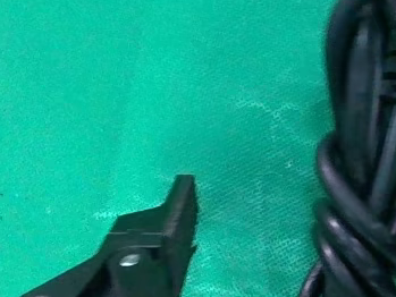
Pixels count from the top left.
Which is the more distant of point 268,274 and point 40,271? point 40,271
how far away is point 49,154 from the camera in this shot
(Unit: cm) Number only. 18.7
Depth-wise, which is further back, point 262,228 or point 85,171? point 85,171
